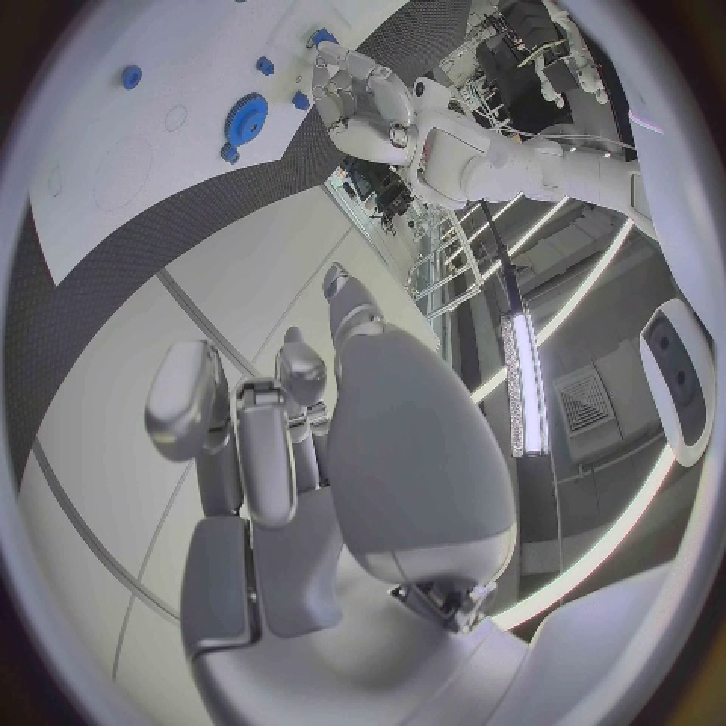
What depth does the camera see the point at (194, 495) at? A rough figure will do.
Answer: Close to 33 in.
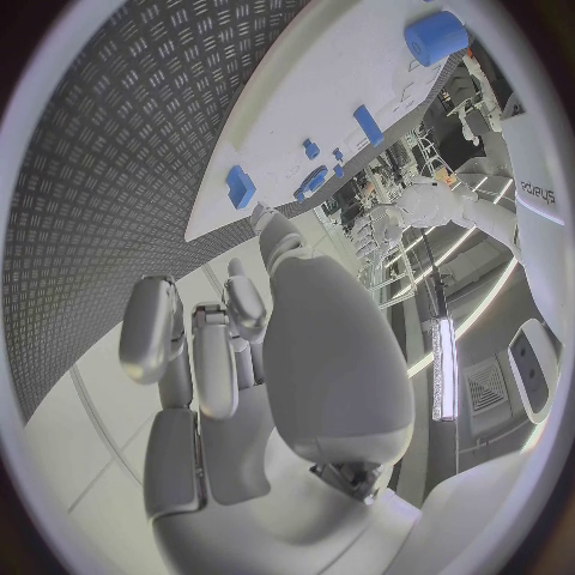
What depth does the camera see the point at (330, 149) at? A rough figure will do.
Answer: Close to 8 in.
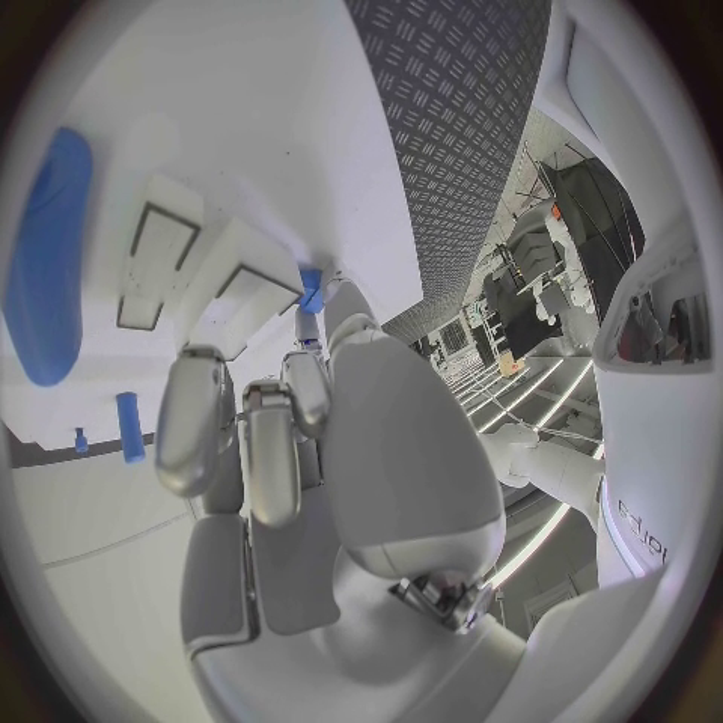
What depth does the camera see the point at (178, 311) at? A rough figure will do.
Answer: Close to 3 in.
